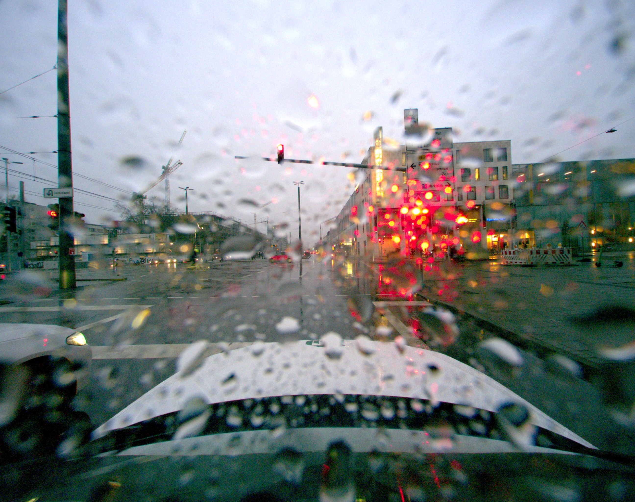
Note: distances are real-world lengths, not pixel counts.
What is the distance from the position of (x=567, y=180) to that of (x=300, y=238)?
178 feet

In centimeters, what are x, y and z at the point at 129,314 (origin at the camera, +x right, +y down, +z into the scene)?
(-484, 161, 599)

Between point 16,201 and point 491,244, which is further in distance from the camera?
point 491,244

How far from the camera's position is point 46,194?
9940 mm

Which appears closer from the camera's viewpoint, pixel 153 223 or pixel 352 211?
pixel 352 211

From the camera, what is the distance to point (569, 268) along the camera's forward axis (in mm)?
14420

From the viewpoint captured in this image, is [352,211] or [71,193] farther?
[352,211]

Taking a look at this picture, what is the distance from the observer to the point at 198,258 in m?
18.0

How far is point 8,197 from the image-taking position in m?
9.18

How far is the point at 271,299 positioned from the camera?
748 centimetres

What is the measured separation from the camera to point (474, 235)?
47747 millimetres

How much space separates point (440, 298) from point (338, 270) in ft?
164

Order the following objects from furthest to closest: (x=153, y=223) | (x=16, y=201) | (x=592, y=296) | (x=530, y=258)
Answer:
(x=153, y=223)
(x=530, y=258)
(x=16, y=201)
(x=592, y=296)

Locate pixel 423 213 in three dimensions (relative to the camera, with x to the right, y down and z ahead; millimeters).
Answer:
(20459, -7115, 48061)

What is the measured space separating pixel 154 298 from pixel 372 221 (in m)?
41.1

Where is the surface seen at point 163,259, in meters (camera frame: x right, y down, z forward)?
(-42.87, 2.55, 64.37)

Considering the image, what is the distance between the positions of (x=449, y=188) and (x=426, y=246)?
49.3 meters

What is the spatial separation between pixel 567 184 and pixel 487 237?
68.4 ft

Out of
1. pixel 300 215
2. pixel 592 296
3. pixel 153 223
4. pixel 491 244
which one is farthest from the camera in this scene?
pixel 153 223

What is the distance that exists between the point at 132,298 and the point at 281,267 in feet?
83.3

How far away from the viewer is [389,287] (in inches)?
374

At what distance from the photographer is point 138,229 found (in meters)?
79.2

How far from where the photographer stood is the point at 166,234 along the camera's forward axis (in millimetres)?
71260
